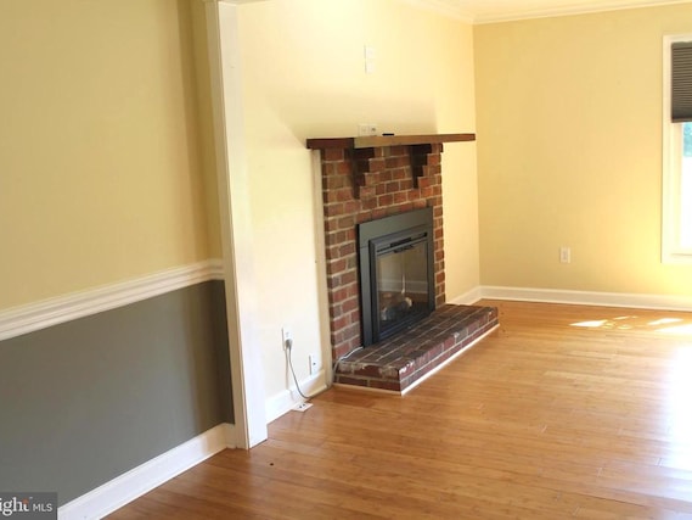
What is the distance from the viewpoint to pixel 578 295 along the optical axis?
232 inches

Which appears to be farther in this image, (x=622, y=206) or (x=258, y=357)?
(x=622, y=206)

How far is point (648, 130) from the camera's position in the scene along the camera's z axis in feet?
17.9

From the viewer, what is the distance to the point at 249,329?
3.37m

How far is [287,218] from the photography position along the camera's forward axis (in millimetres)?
3840

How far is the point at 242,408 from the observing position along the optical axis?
3.36 metres

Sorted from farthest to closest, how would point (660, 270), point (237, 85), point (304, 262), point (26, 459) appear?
point (660, 270), point (304, 262), point (237, 85), point (26, 459)

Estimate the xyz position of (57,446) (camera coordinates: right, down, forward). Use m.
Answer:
(-1.03, 0.66, 2.66)

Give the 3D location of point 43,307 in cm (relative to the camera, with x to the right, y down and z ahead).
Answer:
(-105, 16, 259)

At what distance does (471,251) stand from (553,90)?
143cm

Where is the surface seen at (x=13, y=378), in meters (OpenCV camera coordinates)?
(-1.12, 0.40, 2.51)

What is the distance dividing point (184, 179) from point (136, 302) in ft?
1.89

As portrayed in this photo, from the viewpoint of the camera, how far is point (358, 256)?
4335mm

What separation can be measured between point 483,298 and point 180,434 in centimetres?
361

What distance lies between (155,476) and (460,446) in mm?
1316

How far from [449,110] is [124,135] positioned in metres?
3.28

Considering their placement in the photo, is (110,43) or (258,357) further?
(258,357)

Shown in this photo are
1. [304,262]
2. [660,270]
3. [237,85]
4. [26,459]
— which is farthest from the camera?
[660,270]

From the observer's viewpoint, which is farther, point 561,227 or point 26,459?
point 561,227

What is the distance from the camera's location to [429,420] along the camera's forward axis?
11.9ft

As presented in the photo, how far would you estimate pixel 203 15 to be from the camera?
3151 millimetres

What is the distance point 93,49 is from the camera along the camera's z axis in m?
2.75

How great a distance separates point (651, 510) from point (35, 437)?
7.17 feet
